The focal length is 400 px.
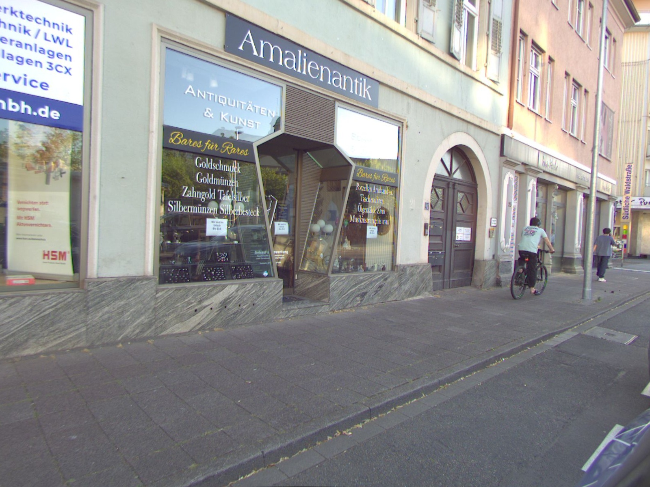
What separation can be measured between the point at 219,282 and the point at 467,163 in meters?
7.58

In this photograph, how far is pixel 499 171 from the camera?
417 inches

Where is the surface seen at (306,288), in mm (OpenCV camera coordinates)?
(-316, 740, 6887)

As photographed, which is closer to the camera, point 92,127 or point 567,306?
point 92,127

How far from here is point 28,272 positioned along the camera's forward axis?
13.2 feet

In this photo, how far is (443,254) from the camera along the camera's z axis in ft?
30.2

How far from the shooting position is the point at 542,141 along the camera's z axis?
40.3 feet

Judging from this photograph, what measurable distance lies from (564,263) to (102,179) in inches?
637

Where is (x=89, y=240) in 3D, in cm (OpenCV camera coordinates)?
(-240, -3, 398)

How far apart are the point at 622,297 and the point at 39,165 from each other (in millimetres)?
11146

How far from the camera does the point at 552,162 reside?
511 inches

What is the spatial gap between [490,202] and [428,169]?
2.96m

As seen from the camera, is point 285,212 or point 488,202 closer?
point 285,212

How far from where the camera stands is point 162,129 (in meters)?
4.47

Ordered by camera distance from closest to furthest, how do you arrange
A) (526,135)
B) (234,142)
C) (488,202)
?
(234,142) < (488,202) < (526,135)

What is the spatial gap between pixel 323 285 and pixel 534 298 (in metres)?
5.17

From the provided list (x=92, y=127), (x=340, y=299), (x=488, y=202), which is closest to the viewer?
(x=92, y=127)

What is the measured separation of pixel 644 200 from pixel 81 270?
36133mm

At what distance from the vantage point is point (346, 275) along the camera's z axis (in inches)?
262

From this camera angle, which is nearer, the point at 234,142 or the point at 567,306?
the point at 234,142

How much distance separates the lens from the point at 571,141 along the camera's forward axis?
47.3 ft

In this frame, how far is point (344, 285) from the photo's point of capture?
21.6 feet

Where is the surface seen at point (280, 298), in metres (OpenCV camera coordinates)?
(-0.70, 0.83, 6.27)
